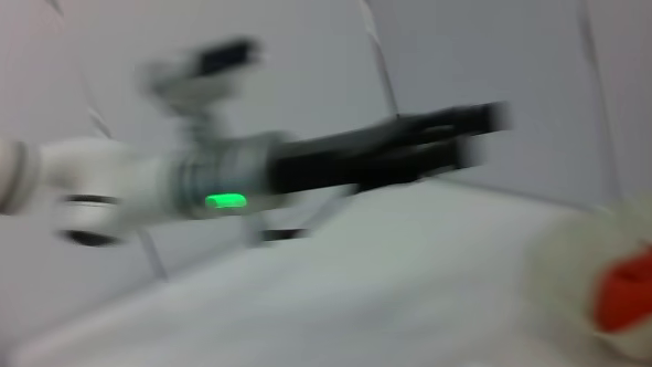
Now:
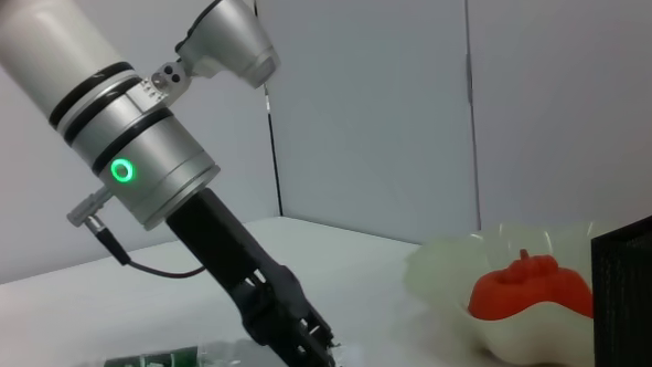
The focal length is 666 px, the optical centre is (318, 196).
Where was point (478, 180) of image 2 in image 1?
[601, 137]
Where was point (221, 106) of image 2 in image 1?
[330, 78]
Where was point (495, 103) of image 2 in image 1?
[610, 58]
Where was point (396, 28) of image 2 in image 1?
out of view
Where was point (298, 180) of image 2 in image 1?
hidden
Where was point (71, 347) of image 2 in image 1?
[229, 351]
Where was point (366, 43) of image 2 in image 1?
[465, 0]
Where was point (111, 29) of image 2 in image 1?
[216, 29]
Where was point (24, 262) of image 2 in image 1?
[182, 257]
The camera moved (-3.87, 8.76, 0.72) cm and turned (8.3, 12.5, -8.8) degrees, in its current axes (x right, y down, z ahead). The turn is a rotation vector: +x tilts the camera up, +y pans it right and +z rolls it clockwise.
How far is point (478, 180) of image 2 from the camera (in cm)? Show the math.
Same point in image 1: (601, 137)
Lens distortion: small
Corrected for the turn = (601, 137) rotated by (-8.3, -12.5, 8.8) degrees = (440, 265)
Parallax in y = 265 − 180 = 85 px
Pixels from centre = 265 − 196 = 69 px
Depth = (focal length × move down − pixels from centre × move ahead) / parallax = (666 × 8.76 − 69 × 0.72) / 85 = (5834.16 − 49.68) / 85 = 5784.48 / 85 = 68.1 cm
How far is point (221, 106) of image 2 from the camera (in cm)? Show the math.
Same point in image 1: (330, 78)
Lens distortion: small
Corrected for the turn = (330, 78) rotated by (-8.3, -12.5, 8.8) degrees = (195, 166)
Parallax in y = 166 − 106 = 60 px
Pixels from centre = 166 − 196 = -30 px
Depth = (focal length × move down − pixels from centre × move ahead) / parallax = (666 × 8.76 − (-30) × 0.72) / 60 = (5834.16 − (-21.6)) / 60 = 5855.76 / 60 = 97.6 cm
